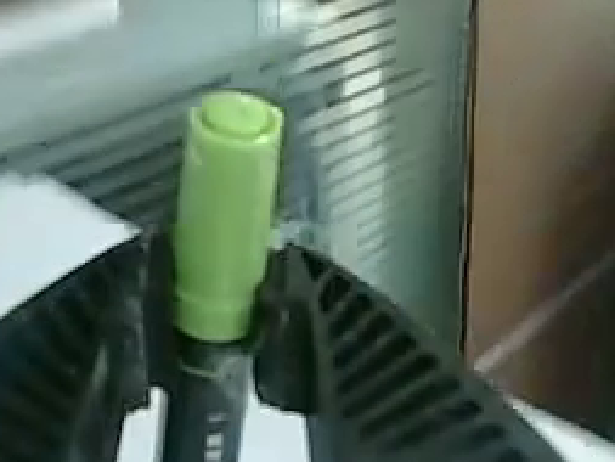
I need the length of the green cap seen at (232, 130). A rough figure will do. I'd guess 3 cm.
How wide is the green cap seen at (232, 130) from the gripper's point of view? A rough figure will do. It measures about 1 cm.
What's the range from the camera to the green cap seen at (232, 130)? A rough figure will do. The green cap seen at (232, 130) sits about 13 cm away.
